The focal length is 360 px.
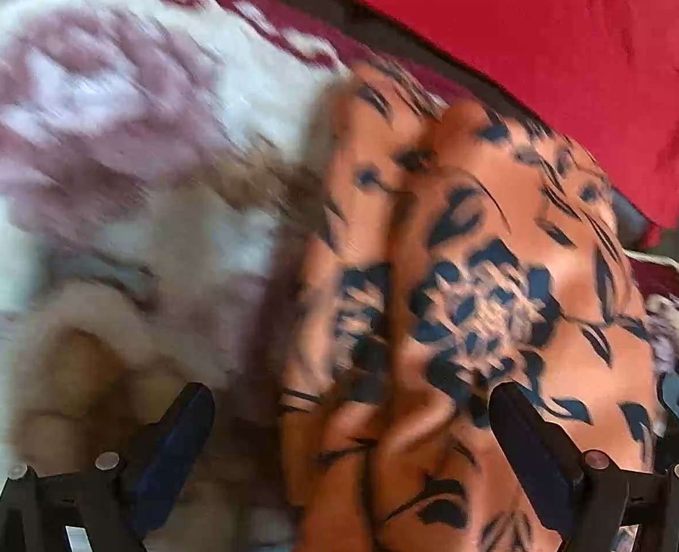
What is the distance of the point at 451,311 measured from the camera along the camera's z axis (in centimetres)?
11.5

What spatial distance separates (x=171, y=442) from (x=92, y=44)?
0.170 metres

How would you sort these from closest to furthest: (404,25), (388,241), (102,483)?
(102,483) → (388,241) → (404,25)

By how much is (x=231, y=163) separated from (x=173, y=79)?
0.053 metres

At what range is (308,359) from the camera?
0.373 ft

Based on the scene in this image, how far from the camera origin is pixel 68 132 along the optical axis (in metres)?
0.096

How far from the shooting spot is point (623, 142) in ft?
1.068

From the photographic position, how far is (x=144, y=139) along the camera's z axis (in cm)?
11.4

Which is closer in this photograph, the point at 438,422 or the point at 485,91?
the point at 438,422

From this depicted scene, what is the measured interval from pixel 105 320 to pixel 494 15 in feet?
1.282

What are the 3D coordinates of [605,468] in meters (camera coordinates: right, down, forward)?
(0.059, 0.042, 0.053)

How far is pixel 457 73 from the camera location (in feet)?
0.994

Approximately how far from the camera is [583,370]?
0.122 m

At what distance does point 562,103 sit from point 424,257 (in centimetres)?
34.5

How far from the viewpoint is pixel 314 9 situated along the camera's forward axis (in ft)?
0.805

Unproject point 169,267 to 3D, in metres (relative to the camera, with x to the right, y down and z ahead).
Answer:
(-0.057, -0.003, 0.109)

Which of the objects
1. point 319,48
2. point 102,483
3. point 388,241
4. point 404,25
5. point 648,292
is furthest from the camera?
point 648,292

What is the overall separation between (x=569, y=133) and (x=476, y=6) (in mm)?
183

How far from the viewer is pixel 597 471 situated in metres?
0.053

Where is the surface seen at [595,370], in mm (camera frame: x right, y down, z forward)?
(113, 41, 123)

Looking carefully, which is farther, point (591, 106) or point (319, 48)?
point (591, 106)

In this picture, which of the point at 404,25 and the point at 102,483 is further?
the point at 404,25

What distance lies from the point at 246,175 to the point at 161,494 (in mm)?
117
